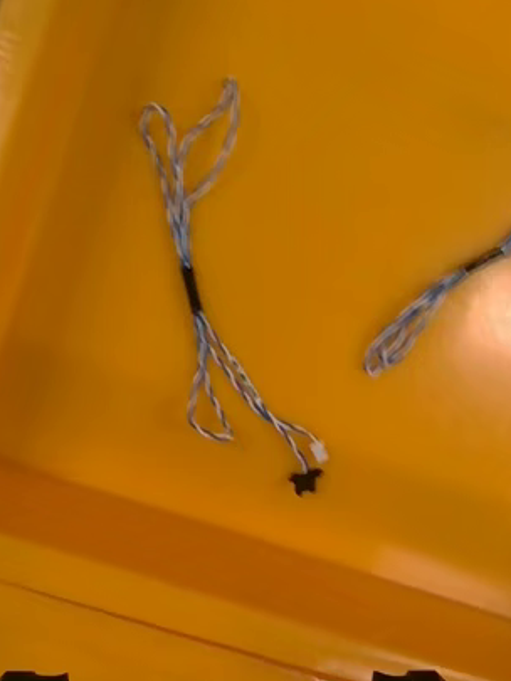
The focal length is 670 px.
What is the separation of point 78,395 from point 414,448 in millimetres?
147

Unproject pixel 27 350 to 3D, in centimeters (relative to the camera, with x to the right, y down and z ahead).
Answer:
(-9.4, 0.4, 27.0)

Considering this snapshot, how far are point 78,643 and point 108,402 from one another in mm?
97

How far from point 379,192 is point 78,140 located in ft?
0.41

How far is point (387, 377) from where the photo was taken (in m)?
0.29

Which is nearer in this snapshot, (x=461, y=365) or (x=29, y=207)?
(x=29, y=207)

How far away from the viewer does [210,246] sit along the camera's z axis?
277 millimetres

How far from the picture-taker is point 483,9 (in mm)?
288

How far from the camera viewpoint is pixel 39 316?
27.0cm

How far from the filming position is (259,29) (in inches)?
10.87

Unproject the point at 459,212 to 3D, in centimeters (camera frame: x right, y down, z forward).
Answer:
(8.7, -5.4, 29.1)

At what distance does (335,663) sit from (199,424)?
0.350 ft

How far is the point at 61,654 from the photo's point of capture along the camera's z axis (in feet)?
0.91

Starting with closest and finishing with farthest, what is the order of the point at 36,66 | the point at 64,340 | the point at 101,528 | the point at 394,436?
the point at 36,66
the point at 101,528
the point at 64,340
the point at 394,436

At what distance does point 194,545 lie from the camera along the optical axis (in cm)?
26.0

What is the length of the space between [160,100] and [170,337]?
9.6cm

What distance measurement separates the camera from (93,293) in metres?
0.27

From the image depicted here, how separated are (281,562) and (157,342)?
0.11 m

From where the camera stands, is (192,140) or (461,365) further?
(461,365)

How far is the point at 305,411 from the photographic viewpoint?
0.939ft

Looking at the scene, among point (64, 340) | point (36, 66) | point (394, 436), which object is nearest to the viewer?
point (36, 66)

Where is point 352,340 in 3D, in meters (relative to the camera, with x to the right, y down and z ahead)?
(0.041, 0.000, 0.287)

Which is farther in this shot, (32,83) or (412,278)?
(412,278)
